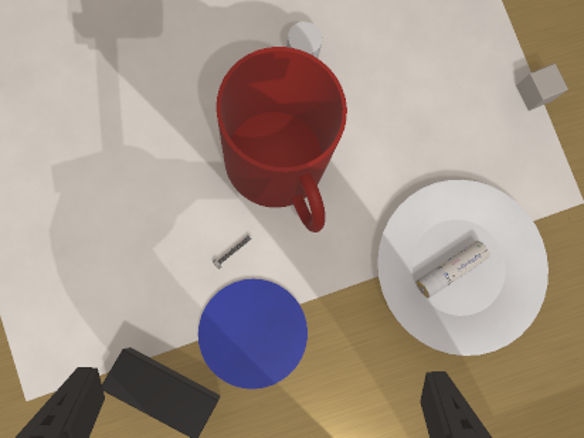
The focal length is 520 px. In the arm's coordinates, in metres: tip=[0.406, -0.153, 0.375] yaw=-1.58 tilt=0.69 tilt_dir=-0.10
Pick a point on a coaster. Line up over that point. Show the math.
Coaster: pixel (253, 333)
Going straight down, the gripper lands at: (254, 344)
Error right in the image ≈ -0.002 m
Error up in the image ≈ 0.009 m
Image right, in the arm's axes = (cos(yaw), sin(yaw)) = (cos(-1.58), sin(-1.58)) = (-0.009, -1.000)
Image up, in the arm's axes = (-sin(yaw), cos(yaw)) = (1.000, -0.009)
Move = error right * image right + error up * image up = -0.002 * (-0.009, -1.000) + 0.009 * (1.000, -0.009) = (0.009, 0.002) m
Target = tip + move = (0.406, -0.153) + (0.009, 0.002) = (0.415, -0.151) m
Length of the move = sqrt(0.009^2 + 0.002^2) = 0.009 m
Lined up before moving (within 0.02 m)? 0.009 < 0.02, so yes
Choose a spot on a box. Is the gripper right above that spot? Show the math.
Box: pixel (160, 393)
Going straight down, the gripper lands at: (254, 344)
Error right in the image ≈ -0.071 m
Error up in the image ≈ -0.036 m
Image right, in the arm's axes = (cos(yaw), sin(yaw)) = (cos(-1.58), sin(-1.58)) = (-0.009, -1.000)
Image up, in the arm's axes = (-sin(yaw), cos(yaw)) = (1.000, -0.009)
Move = error right * image right + error up * image up = -0.071 * (-0.009, -1.000) + (-0.036) * (1.000, -0.009) = (-0.035, 0.071) m
Target = tip + move = (0.406, -0.153) + (-0.035, 0.071) = (0.371, -0.082) m
Length of the move = sqrt((-0.035)^2 + 0.071^2) = 0.079 m
Lined up (within 0.02 m)? 0.079 >= 0.02, so no
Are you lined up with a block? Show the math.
Block: pixel (542, 87)
Going straight down, the gripper lands at: (254, 344)
Error right in the image ≈ 0.249 m
Error up in the image ≈ 0.228 m
Image right, in the arm's axes = (cos(yaw), sin(yaw)) = (cos(-1.58), sin(-1.58)) = (-0.009, -1.000)
Image up, in the arm's axes = (-sin(yaw), cos(yaw)) = (1.000, -0.009)
Move = error right * image right + error up * image up = 0.249 * (-0.009, -1.000) + 0.228 * (1.000, -0.009) = (0.226, -0.251) m
Target = tip + move = (0.406, -0.153) + (0.226, -0.251) = (0.632, -0.404) m
Length of the move = sqrt(0.226^2 + (-0.251)^2) = 0.338 m
Lined up (within 0.02 m)? 0.338 >= 0.02, so no
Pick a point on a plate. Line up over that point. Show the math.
Plate: pixel (482, 291)
Going straight down, the gripper lands at: (254, 344)
Error right in the image ≈ 0.198 m
Error up in the image ≈ 0.048 m
Image right, in the arm's axes = (cos(yaw), sin(yaw)) = (cos(-1.58), sin(-1.58)) = (-0.009, -1.000)
Image up, in the arm's axes = (-sin(yaw), cos(yaw)) = (1.000, -0.009)
Move = error right * image right + error up * image up = 0.198 * (-0.009, -1.000) + 0.048 * (1.000, -0.009) = (0.046, -0.198) m
Target = tip + move = (0.406, -0.153) + (0.046, -0.198) = (0.452, -0.351) m
Length of the move = sqrt(0.046^2 + (-0.198)^2) = 0.203 m
Lined up before moving (within 0.02 m)? 0.203 >= 0.02, so no
